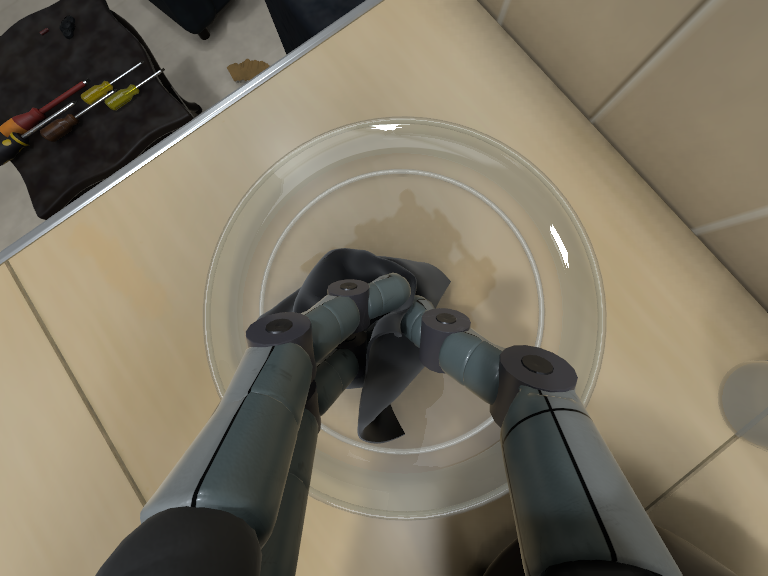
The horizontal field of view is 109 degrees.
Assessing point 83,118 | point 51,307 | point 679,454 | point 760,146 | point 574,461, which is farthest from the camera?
point 83,118

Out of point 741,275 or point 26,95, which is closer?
point 741,275

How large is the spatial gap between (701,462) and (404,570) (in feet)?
0.631

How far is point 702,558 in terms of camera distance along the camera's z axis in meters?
0.127

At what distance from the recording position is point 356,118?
0.656ft

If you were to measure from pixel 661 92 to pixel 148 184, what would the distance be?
0.329m

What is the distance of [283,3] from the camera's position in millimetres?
803

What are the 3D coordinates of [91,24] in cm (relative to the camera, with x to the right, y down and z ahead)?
(-79.1, -71.3, 74.4)

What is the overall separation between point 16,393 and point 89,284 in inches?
3.34

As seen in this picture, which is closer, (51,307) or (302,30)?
(51,307)

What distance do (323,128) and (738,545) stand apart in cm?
36.9

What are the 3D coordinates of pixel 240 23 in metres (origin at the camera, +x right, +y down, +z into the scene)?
(-0.651, -1.200, 1.248)

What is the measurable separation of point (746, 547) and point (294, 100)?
405 mm

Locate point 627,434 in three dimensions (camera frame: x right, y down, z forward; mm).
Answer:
(151, 91, 170)

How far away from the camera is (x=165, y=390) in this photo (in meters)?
0.182

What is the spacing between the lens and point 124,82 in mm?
721

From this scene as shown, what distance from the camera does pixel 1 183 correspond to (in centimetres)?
119.7

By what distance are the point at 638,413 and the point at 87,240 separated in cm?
38.7

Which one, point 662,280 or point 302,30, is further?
point 302,30

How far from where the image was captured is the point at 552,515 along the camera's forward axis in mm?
46

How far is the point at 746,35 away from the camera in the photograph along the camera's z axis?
11.8 cm

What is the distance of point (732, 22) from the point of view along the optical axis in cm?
11.9

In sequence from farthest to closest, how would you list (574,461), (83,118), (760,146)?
1. (83,118)
2. (760,146)
3. (574,461)
